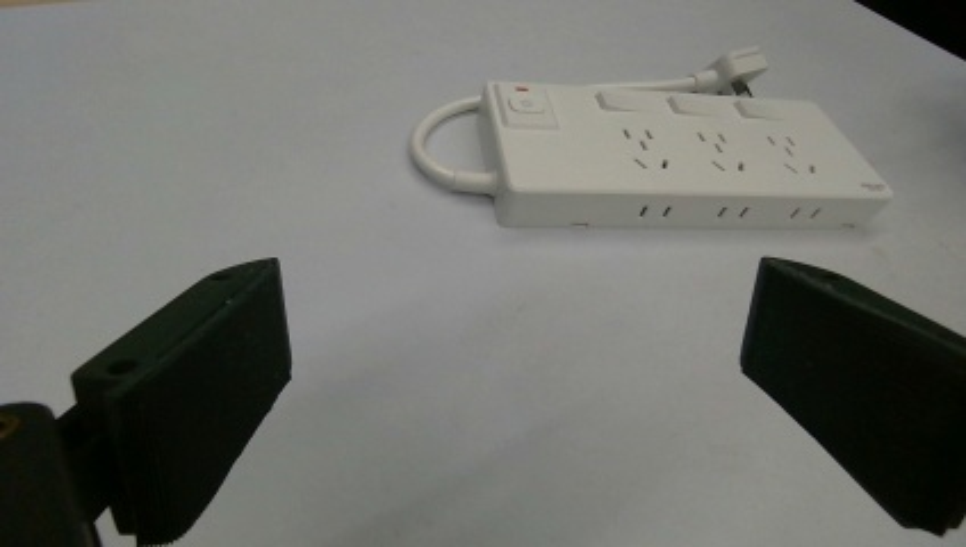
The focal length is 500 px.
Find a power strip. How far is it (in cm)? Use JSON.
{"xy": [670, 153], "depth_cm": 25.1}
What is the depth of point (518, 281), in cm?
22.1
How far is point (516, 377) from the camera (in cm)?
19.3
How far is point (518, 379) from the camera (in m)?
0.193
